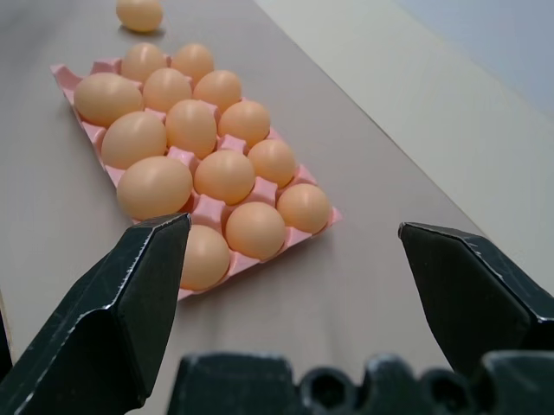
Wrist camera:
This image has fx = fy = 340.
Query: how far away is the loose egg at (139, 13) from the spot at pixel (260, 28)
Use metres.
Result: roughly 0.188 m
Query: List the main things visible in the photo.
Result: Eggs, a pink egg tray, a grey tabletop and dark gripper jaws.
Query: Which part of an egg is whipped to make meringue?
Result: The egg white.
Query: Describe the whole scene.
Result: A pink egg tray filled with light orange-brown eggs sits on a plain grey surface, with one more egg lying beyond it. The dark jaws of a gripper reach in from the lower part of the view, and a pale area lies past the edge of the surface.
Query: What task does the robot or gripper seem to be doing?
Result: It seems to be placing eggs into a holder or picking them out.
